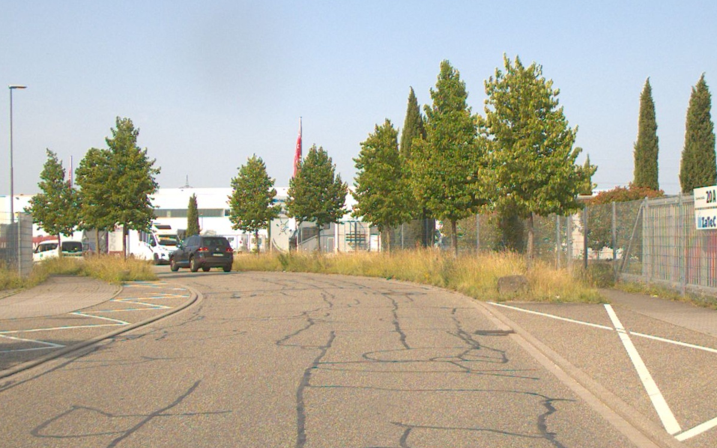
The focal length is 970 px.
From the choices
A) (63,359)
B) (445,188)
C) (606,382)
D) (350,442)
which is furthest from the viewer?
(445,188)

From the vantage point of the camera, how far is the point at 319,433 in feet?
24.4

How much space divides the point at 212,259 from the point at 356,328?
3078 cm

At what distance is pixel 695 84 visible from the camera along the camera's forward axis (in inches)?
1626

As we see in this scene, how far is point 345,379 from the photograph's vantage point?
10.3 m

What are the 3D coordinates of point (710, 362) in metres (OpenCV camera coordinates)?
(3.97, 1.48, 10.76)

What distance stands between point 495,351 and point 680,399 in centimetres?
425

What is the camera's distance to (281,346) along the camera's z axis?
13338mm

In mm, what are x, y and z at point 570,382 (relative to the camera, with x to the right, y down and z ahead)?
(2240, 1603, 10154)

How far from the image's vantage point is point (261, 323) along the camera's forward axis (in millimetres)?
16983

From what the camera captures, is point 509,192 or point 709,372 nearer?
point 709,372

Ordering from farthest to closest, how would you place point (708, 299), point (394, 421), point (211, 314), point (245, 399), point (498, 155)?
1. point (498, 155)
2. point (211, 314)
3. point (708, 299)
4. point (245, 399)
5. point (394, 421)

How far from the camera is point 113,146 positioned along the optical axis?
3741 cm

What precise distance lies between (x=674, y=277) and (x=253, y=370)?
12878mm

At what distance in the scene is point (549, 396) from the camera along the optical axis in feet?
30.6

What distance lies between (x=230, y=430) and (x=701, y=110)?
37247 millimetres

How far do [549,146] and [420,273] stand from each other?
9.21 m

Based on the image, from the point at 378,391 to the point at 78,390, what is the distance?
3191 millimetres

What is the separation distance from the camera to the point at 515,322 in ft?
54.0

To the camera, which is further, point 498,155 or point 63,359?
point 498,155

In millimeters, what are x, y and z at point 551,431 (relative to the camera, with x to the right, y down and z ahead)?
(1542, 1580, 7683)

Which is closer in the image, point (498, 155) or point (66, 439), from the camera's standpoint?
point (66, 439)

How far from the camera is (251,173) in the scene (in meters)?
51.5
